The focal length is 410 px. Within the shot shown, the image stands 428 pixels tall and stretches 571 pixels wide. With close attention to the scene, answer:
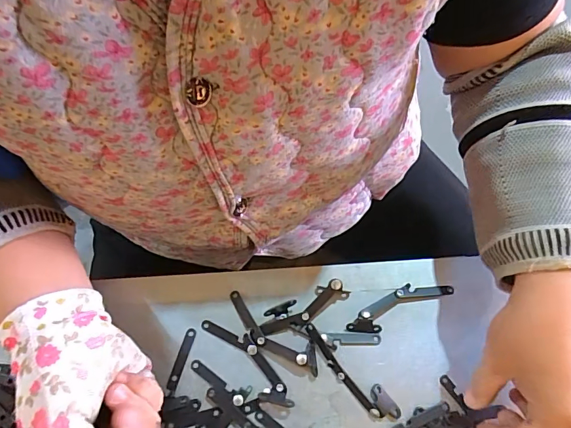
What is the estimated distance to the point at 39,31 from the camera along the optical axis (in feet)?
0.64

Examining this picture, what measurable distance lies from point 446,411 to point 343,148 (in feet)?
0.73

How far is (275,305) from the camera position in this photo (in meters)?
0.35

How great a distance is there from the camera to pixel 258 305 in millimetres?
351

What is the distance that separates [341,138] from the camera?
28.7 centimetres

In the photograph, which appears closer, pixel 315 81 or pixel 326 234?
pixel 315 81

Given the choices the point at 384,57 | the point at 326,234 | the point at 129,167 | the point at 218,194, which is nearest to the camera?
the point at 384,57

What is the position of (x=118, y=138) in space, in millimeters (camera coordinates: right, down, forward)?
(-100, -45, 244)

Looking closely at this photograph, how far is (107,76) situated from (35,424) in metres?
0.20

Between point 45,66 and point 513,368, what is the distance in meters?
0.33

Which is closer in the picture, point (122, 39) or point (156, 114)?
point (122, 39)

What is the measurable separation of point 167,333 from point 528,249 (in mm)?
284

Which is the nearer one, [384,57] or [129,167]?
[384,57]

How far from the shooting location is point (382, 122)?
0.31 m

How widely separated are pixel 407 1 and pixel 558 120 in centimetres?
16.1

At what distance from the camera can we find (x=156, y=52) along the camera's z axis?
22.3 centimetres

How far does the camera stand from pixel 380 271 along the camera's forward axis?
14.30 inches

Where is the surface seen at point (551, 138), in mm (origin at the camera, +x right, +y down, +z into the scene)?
(189, -54, 291)

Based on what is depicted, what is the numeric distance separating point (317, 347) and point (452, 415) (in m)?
0.12

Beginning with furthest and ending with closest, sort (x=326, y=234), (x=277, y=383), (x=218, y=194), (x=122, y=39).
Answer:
1. (x=326, y=234)
2. (x=277, y=383)
3. (x=218, y=194)
4. (x=122, y=39)

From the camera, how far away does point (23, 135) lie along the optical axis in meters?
0.23

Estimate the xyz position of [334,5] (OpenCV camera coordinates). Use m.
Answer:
(0.025, -0.106, 0.206)

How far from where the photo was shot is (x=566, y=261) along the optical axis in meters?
0.26
